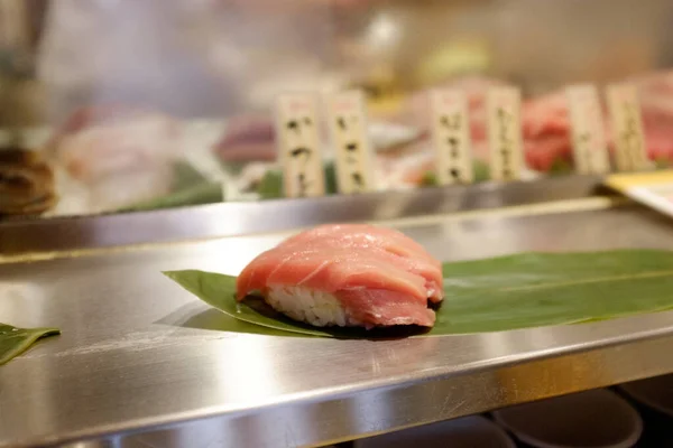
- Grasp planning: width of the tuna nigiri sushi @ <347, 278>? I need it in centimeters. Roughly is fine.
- About 3 cm, judging by the image.
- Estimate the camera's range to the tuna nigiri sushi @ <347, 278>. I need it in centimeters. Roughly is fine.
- Maybe 33 cm.
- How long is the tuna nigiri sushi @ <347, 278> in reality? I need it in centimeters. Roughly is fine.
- I'd put the tuna nigiri sushi @ <347, 278> at 7 cm.
